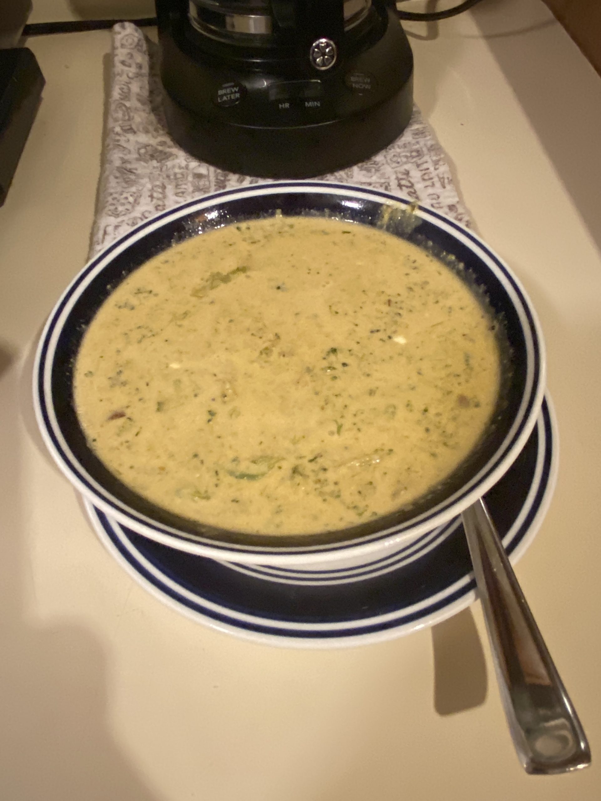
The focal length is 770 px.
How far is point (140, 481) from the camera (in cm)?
35.5
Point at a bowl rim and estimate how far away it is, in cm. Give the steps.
Location: (309, 549)
Edge pixels: (37, 405), (541, 373)
Size in the image = √((541 − 37)² + (405 − 373)²) = 505 px
Physical size ≈ 22.0 cm
Distance from the camera = focal length × physical size ÷ size in the image = 770 × 22.0 ÷ 505 = 33.5 cm
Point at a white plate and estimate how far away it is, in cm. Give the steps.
Location: (342, 592)
Edge pixels: (169, 605), (538, 528)
Size in the image = √((538 − 169)² + (605 − 528)²) = 377 px
Physical size ≈ 16.7 cm
Distance from the camera = focal length × physical size ÷ size in the image = 770 × 16.7 ÷ 377 = 34.1 cm
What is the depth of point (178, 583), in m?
0.342
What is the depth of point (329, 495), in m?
0.346
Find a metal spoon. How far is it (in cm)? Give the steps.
Location: (521, 658)
Edge pixels: (471, 507), (560, 771)
Size in the image = √((560 − 471)² + (771 − 507)²) = 279 px
Physical size ≈ 10.3 cm
Distance from the camera = focal length × physical size ÷ size in the image = 770 × 10.3 ÷ 279 = 28.4 cm
